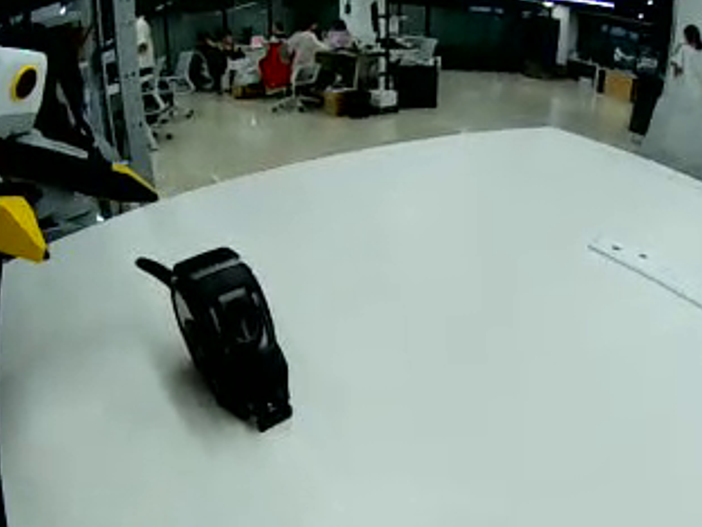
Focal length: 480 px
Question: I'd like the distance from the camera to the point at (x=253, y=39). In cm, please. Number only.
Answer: 563.9

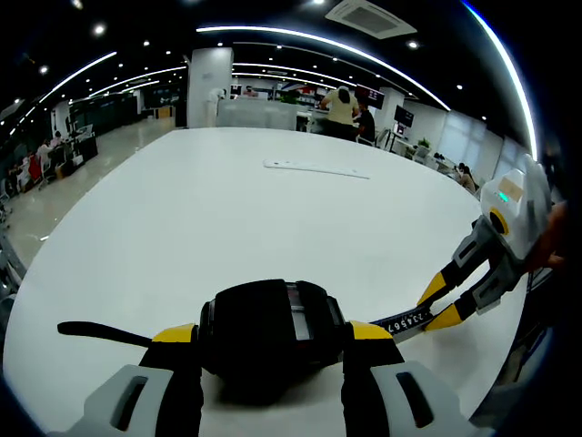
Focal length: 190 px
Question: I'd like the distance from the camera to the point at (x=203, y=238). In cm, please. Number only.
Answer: 22.3

